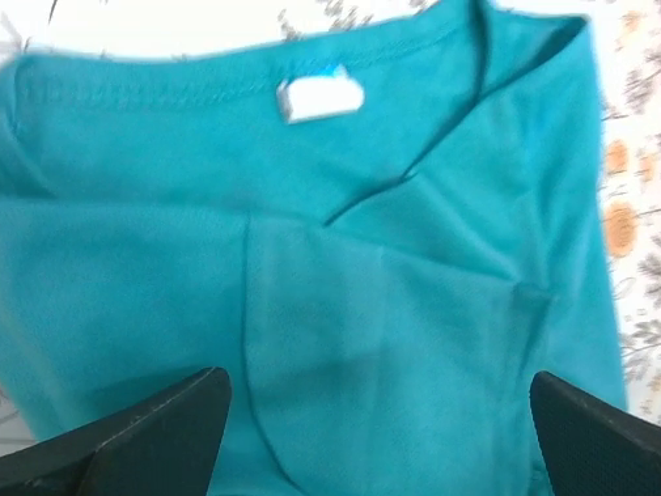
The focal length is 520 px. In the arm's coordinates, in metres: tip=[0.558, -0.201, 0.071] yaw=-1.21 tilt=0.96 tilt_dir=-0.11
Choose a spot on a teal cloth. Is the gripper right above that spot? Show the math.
Teal cloth: at (381, 265)
Spot straight below the gripper: (331, 368)
Error right in the picture ≈ 0.020 m
Error up in the picture ≈ 0.035 m
Picture right, in the arm's axes = (cos(yaw), sin(yaw)) = (cos(-1.21), sin(-1.21)) = (0.353, -0.936)
Picture up, in the arm's axes = (-sin(yaw), cos(yaw)) = (0.936, 0.353)
Move = error right × picture right + error up × picture up = 0.020 × (0.353, -0.936) + 0.035 × (0.936, 0.353) = (0.040, -0.006) m
Target = tip + move = (0.558, -0.201) + (0.040, -0.006) = (0.598, -0.207) m
Length of the move = √(0.040² + (-0.006)²) = 0.040 m
Lined up (within 0.02 m)? 0.040 ≥ 0.02, so no
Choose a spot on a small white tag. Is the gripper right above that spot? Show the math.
Small white tag: at (326, 94)
Spot straight below the gripper: (331, 368)
Error right in the picture ≈ 0.002 m
Error up in the picture ≈ 0.093 m
Picture right, in the arm's axes = (cos(yaw), sin(yaw)) = (cos(-1.21), sin(-1.21)) = (0.353, -0.936)
Picture up, in the arm's axes = (-sin(yaw), cos(yaw)) = (0.936, 0.353)
Move = error right × picture right + error up × picture up = 0.002 × (0.353, -0.936) + 0.093 × (0.936, 0.353) = (0.088, 0.031) m
Target = tip + move = (0.558, -0.201) + (0.088, 0.031) = (0.646, -0.170) m
Length of the move = √(0.088² + 0.031²) = 0.093 m
Lined up (within 0.02 m)? 0.093 ≥ 0.02, so no
